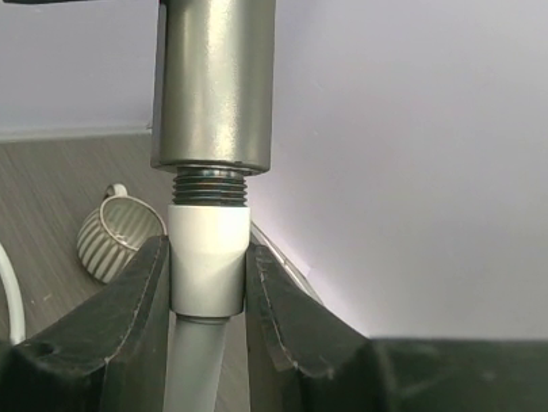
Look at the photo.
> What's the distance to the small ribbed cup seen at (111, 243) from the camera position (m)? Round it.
approx. 0.57 m
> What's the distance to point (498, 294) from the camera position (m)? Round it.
approx. 0.69 m
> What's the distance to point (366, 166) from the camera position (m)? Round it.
approx. 0.77 m
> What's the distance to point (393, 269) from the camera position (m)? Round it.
approx. 0.77 m
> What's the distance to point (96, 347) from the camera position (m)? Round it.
approx. 0.07 m
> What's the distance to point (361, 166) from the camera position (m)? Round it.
approx. 0.78 m
